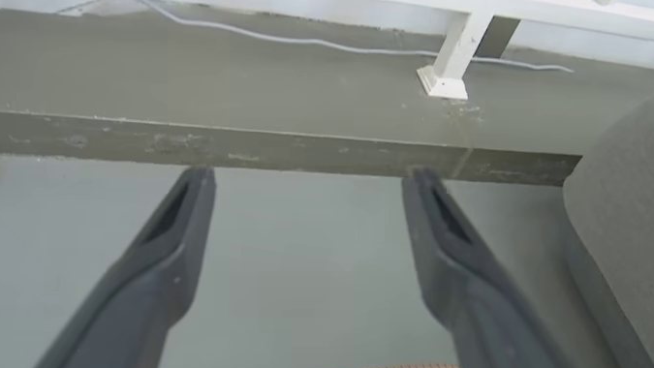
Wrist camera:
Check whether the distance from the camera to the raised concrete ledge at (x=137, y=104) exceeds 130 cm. No.
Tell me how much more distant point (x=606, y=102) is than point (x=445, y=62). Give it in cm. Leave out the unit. 13.9
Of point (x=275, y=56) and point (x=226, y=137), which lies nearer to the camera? point (x=226, y=137)
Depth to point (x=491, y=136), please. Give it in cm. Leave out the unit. 75.3
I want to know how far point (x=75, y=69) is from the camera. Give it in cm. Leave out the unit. 63.5
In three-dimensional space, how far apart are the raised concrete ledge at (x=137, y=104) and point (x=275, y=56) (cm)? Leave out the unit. 25.4
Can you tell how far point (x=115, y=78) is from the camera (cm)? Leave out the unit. 64.4
